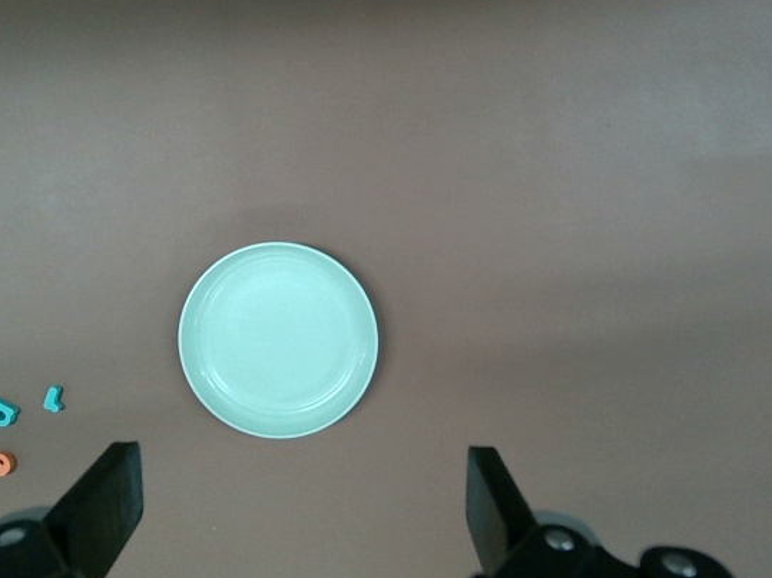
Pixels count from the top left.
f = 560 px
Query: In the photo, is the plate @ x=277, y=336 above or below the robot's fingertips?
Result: above
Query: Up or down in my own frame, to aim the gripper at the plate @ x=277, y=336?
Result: down
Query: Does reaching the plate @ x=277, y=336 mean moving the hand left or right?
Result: left
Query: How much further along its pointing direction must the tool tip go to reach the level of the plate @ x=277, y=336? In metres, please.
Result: 0.403
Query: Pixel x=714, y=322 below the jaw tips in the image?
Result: no
